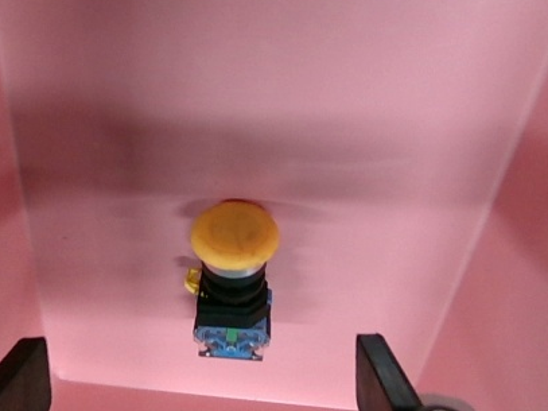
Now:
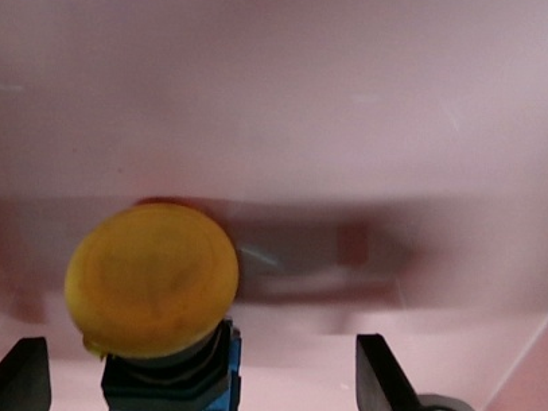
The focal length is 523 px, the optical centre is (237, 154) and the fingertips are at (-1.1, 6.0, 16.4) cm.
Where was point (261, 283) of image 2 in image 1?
[286, 261]
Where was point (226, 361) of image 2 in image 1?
[266, 298]
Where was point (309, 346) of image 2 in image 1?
[312, 305]
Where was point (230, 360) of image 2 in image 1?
[268, 302]
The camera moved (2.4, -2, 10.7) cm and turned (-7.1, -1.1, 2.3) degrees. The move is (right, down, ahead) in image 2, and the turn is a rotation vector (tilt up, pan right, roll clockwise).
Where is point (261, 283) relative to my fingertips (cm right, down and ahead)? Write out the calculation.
Match in image 1: (286, 261)
Lens distortion: small
With the camera's turn undone = (286, 261) rotated by (7.1, 1.1, -2.3) degrees = (298, 193)
Shift in y = 193 - 283 = -90 px
Pixels from centre = 193 - 154 = 39 px
Depth = (focal length · move down - pixels from centre · move ahead) / shift = (523 · (-2) - 39 · 10.7) / (-90) = (-1046 - 417.3) / (-90) = -1463.3 / (-90) = 16.3 cm
Right of the camera = (x - centre x) · depth / focal length = (261 - 237) · 16.3 / 523 = 0.7 cm
Down from the camera = (y - centre y) · depth / focal length = (283 - 154) · 16.3 / 523 = 4.0 cm
Offset = (right, down, depth) - fingertips = (0.7, 4.0, 16.3) - (-1.1, 6.0, 16.4) = (1.8, -2.0, -0.1) cm
Between the fingers? no
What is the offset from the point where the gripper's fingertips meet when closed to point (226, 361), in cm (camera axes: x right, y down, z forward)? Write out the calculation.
Match in image 1: (266, 298)
Lens distortion: small
With the camera's turn undone = (266, 298) rotated by (7.1, 1.1, -2.3) degrees = (280, 229)
Shift in y = 229 - 361 = -132 px
Pixels from centre = 229 - 154 = 75 px
Depth = (focal length · move down - pixels from centre · move ahead) / shift = (523 · (-2) - 75 · 10.7) / (-132) = (-1046 - 802.5) / (-132) = -1848.5 / (-132) = 14.0 cm
Right of the camera = (x - centre x) · depth / focal length = (226 - 237) · 14.0 / 523 = -0.3 cm
Down from the camera = (y - centre y) · depth / focal length = (361 - 154) · 14.0 / 523 = 5.5 cm
Offset = (right, down, depth) - fingertips = (-0.3, 5.5, 14.0) - (-1.1, 6.0, 16.4) = (0.8, -0.5, -2.4) cm
Between the fingers? yes
